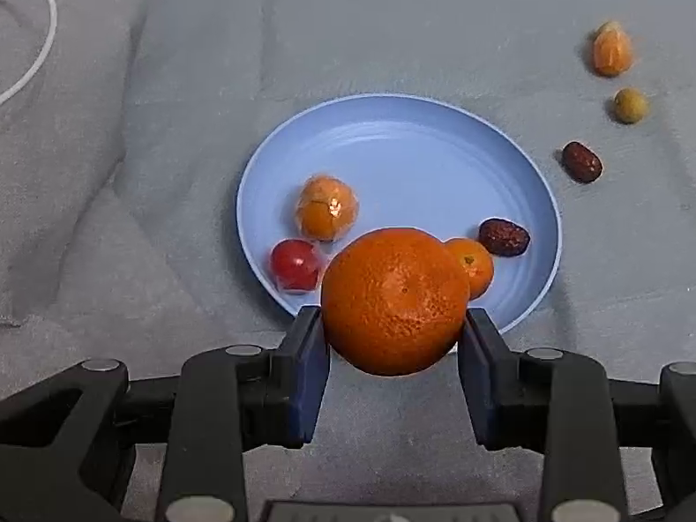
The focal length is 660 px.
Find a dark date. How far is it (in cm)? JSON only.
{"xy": [503, 237], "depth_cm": 40.2}
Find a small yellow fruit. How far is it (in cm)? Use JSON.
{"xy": [631, 107], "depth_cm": 50.8}
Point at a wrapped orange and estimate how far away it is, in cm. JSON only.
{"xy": [611, 49], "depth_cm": 54.1}
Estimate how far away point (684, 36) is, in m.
0.61
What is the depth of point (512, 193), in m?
0.44
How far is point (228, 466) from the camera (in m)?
0.07
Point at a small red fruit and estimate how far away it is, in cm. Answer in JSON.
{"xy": [295, 264], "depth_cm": 36.0}
